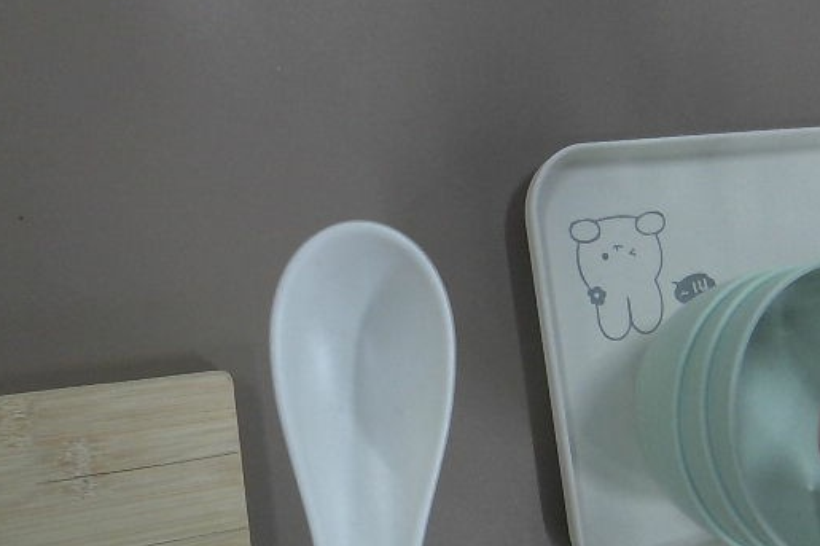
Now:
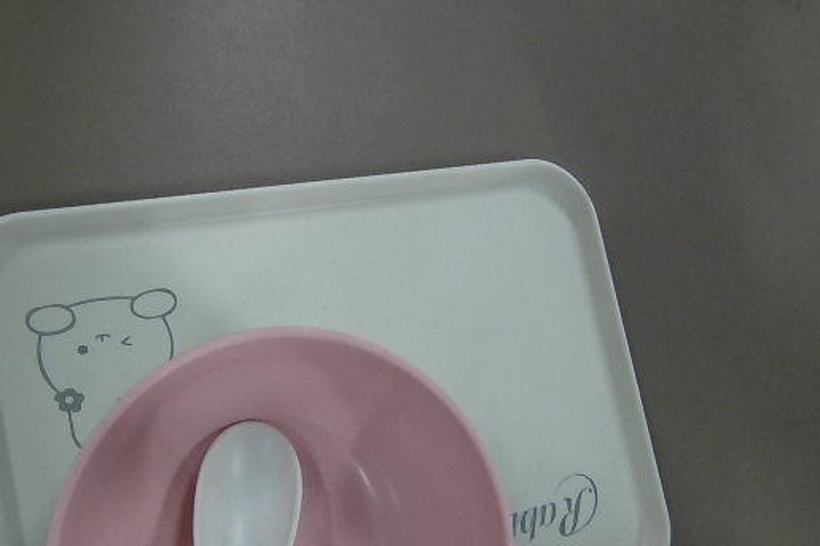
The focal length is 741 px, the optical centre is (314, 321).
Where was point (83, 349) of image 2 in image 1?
[605, 256]
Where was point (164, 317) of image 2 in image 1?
[657, 234]
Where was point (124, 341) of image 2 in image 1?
[631, 252]
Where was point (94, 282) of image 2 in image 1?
[612, 203]
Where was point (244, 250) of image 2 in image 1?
[708, 183]
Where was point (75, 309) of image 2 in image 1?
[600, 224]
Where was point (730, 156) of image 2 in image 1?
out of view
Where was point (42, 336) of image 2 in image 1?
[579, 244]
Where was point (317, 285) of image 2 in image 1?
[756, 215]
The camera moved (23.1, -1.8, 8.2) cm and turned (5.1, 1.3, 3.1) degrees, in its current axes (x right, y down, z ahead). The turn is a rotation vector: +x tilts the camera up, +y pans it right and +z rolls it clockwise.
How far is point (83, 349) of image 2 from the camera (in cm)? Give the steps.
Same point in image 1: (605, 256)
Lens distortion: small
Without the rotation = (605, 256) rotated by (-5.1, -1.3, -3.1) degrees = (582, 307)
Parallax in x = 582 − 83 = 499 px
Pixels from centre = 582 − 314 = 268 px
Depth = (focal length × move right − pixels from centre × move ahead) / parallax = (741 × 23.1 − 268 × 8.2) / 499 = (17117.1 − 2197.6) / 499 = 14919.5 / 499 = 29.9 cm
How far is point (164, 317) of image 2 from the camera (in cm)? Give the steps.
Same point in image 1: (657, 234)
Lens distortion: small
Without the rotation = (657, 234) rotated by (-5.1, -1.3, -3.1) degrees = (631, 283)
Parallax in x = 631 − 164 = 467 px
Pixels from centre = 631 − 314 = 317 px
Depth = (focal length × move right − pixels from centre × move ahead) / parallax = (741 × 23.1 − 317 × 8.2) / 467 = (17117.1 − 2599.4) / 467 = 14517.7 / 467 = 31.1 cm
